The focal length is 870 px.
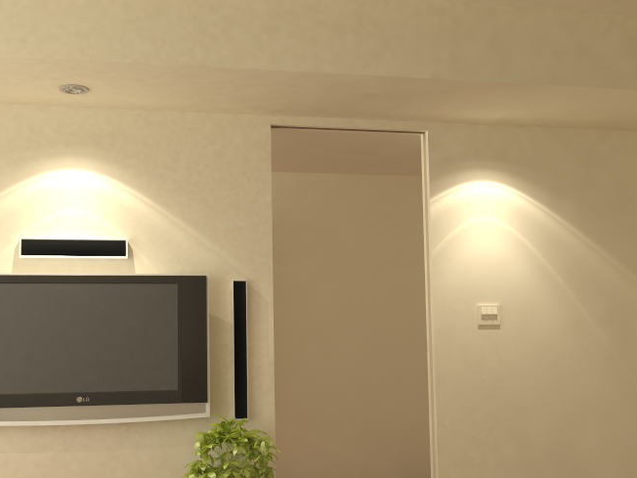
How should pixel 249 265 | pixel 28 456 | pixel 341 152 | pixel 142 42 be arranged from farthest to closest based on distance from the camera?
pixel 341 152
pixel 249 265
pixel 28 456
pixel 142 42

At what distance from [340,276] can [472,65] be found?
162 inches

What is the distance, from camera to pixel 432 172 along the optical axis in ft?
16.9

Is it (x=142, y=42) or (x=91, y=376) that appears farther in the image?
(x=91, y=376)

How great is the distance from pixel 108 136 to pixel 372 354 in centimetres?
430

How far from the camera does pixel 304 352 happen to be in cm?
812

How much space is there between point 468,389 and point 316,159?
78.4 inches

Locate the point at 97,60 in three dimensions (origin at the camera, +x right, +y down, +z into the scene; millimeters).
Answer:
(-1008, -814, 3937)

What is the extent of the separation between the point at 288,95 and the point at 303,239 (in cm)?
378

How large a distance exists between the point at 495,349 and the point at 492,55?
1.71 metres

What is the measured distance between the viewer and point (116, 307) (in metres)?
4.47

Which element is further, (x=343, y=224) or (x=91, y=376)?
(x=343, y=224)

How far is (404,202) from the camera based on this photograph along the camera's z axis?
8576 mm

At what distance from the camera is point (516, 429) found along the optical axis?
507 centimetres

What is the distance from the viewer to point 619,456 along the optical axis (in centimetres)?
522

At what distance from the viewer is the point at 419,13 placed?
4.38 meters

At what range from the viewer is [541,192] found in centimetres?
531

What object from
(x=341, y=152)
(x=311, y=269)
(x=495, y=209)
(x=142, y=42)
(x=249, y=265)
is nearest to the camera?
(x=142, y=42)

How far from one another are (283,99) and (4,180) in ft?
5.04

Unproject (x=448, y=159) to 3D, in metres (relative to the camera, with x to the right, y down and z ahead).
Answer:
(0.77, -0.47, 5.18)

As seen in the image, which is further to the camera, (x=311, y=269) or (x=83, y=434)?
(x=311, y=269)

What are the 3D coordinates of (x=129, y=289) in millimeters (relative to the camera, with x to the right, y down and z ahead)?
(-992, 266, 4497)

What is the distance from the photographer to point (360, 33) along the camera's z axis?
4.29m
